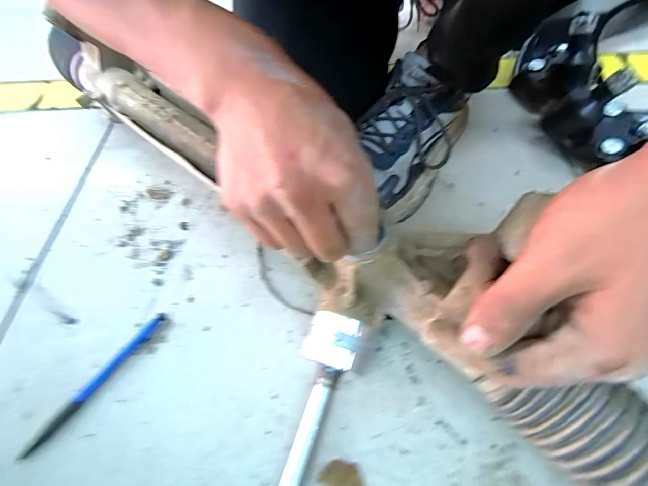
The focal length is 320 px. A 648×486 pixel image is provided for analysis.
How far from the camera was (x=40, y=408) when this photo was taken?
0.264m

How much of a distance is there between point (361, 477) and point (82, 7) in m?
0.365

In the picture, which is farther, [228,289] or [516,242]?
[228,289]

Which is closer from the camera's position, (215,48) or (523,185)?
(215,48)

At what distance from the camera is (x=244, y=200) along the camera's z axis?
16.5cm

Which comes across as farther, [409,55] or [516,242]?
[409,55]

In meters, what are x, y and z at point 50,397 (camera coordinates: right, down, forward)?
(-0.231, 0.130, 0.270)

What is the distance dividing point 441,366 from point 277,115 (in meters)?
0.239

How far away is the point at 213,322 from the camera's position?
30.2 centimetres

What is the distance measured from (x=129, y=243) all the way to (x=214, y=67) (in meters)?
0.256

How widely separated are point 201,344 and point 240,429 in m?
0.080

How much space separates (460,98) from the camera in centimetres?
33.1

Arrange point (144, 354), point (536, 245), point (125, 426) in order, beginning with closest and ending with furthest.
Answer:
point (536, 245) → point (125, 426) → point (144, 354)

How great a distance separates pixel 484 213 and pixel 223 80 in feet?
0.975

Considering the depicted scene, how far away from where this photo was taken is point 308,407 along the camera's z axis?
0.238m

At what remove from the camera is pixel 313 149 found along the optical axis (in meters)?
0.149

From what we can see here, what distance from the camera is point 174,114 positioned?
1.137ft

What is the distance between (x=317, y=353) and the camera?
0.246 meters

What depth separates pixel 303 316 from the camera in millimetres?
302

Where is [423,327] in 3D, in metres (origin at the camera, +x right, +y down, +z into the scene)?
(0.071, 0.060, 0.229)

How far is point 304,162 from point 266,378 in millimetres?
202

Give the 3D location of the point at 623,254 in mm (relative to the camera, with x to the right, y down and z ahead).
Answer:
(109, 4, 117)

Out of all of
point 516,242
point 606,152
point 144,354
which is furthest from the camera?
point 606,152
